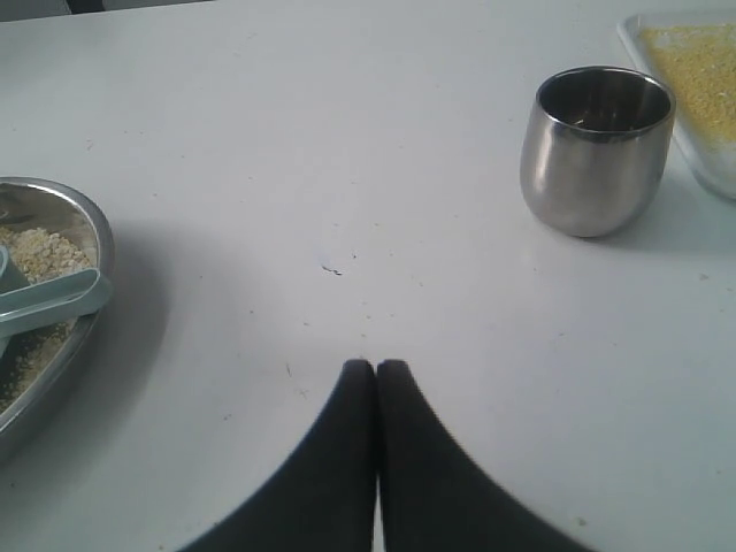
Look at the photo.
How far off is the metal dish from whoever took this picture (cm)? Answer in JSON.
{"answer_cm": 35}
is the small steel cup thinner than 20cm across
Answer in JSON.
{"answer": true}
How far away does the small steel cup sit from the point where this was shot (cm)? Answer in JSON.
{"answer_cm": 33}
